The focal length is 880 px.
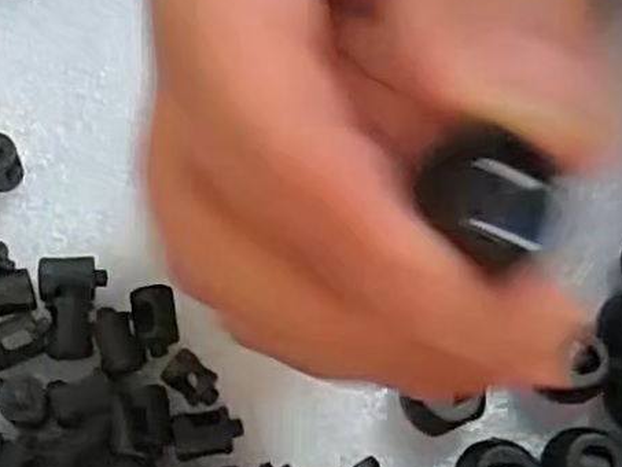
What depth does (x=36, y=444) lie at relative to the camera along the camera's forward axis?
0.174 m

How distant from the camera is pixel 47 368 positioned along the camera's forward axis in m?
0.183

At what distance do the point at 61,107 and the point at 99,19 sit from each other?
2.7cm

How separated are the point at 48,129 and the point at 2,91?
1.6 cm

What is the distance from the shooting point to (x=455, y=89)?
3.71 inches

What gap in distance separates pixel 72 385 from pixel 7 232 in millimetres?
41

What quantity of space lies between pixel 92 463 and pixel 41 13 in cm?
11.6

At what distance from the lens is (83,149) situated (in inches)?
8.26

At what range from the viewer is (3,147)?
19.3 cm

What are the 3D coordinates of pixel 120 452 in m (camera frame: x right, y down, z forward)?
(-0.039, 0.045, 0.177)

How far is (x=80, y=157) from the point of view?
209mm

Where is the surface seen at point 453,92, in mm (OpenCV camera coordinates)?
(15, -15, 94)

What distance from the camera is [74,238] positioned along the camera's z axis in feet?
0.654

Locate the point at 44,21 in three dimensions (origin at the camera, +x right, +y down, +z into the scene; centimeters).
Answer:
(-6.8, -5.4, 22.0)

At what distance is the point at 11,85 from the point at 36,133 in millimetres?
15

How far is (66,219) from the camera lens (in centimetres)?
20.1

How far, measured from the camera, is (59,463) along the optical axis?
17.3cm
